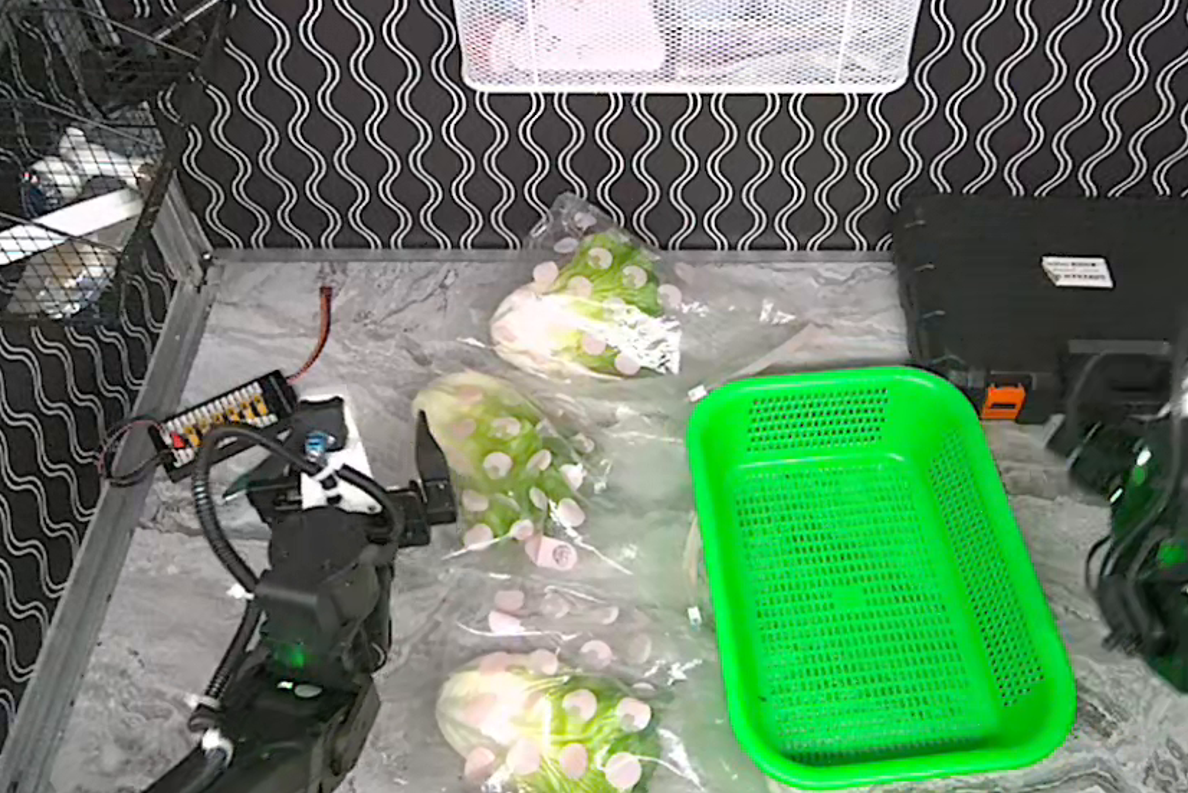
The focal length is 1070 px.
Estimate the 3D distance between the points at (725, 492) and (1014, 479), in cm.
28.2
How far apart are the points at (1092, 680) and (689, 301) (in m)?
0.505
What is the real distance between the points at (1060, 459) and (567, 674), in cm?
42.3
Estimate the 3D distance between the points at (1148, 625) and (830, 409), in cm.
39.5
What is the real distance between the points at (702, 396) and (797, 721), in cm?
29.1
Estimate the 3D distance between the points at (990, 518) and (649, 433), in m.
0.331
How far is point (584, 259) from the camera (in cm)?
109.7
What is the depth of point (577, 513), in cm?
92.0
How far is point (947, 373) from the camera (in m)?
1.024
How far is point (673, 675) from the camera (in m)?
0.826
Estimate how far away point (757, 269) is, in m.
1.228
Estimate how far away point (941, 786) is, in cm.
86.2
